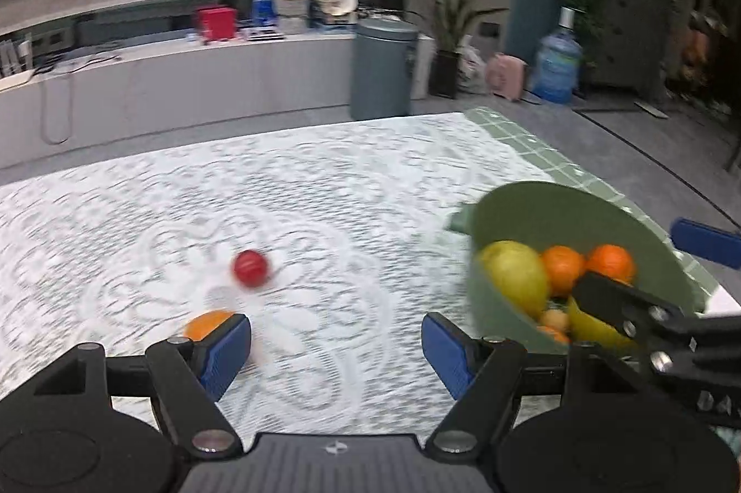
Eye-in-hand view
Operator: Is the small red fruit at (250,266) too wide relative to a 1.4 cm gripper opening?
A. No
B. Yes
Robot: B
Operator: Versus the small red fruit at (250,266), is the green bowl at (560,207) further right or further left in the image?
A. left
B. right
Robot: B
